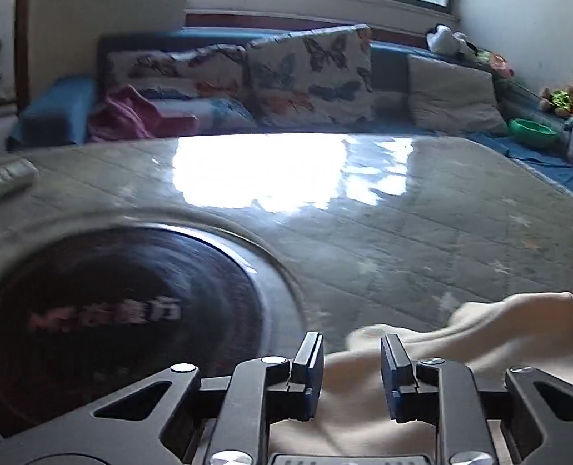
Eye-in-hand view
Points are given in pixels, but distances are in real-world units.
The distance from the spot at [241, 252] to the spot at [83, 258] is 0.13 meters.
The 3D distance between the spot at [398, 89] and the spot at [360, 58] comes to 0.33 meters.
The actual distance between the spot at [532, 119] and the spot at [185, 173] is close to 2.21 meters.
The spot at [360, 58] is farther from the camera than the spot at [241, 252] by 1.49 meters.
